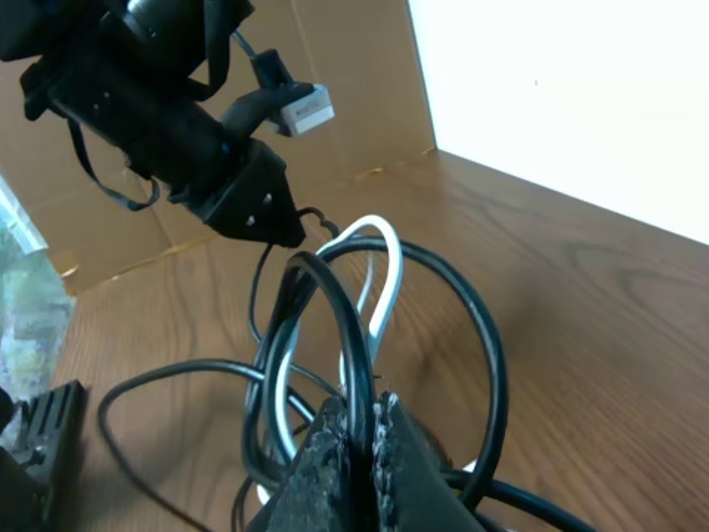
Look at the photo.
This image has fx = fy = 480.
For this photo, is the spot at <30, 34> or the spot at <319, 393> closer to the camera?
spot at <30, 34>

how far the spot at <557, 183> from the spot at <677, 129>
(Unit: centimetres)
22.5

Kindly provide the distance between the spot at <319, 393> and the spot at <658, 240>. (Unit: centimetres)
43.9

Work out how far the spot at <557, 183> is from the camera's viewpoint. (Unit: centimetres)
74.2

what is distance of the spot at <677, 129> to the camera
(Unit: centimetres)
52.2

